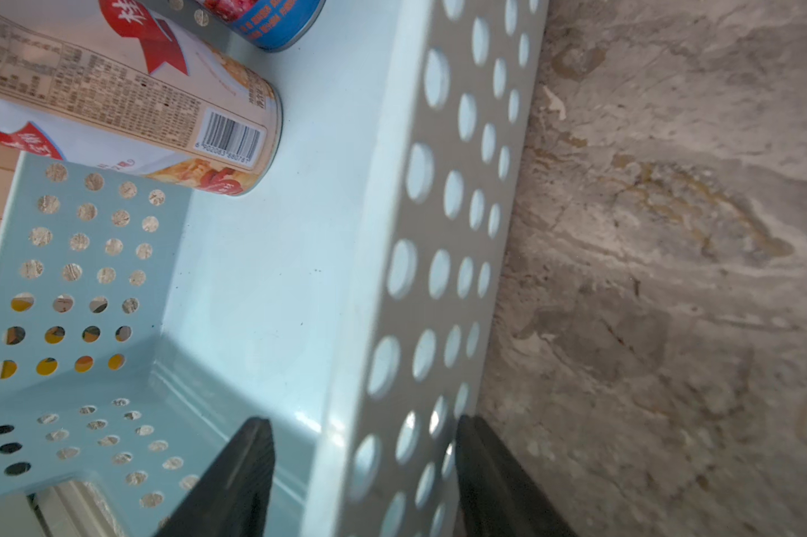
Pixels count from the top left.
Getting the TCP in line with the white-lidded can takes 10.5 cm to the left and 7.7 cm up.
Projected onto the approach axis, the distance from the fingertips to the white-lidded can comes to 6.2 cm.
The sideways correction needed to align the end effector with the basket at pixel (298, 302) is 3.4 cm to the left.
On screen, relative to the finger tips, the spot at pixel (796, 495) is lower.
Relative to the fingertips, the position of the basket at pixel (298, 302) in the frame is higher.
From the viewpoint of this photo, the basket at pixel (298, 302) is 17.1 cm away.
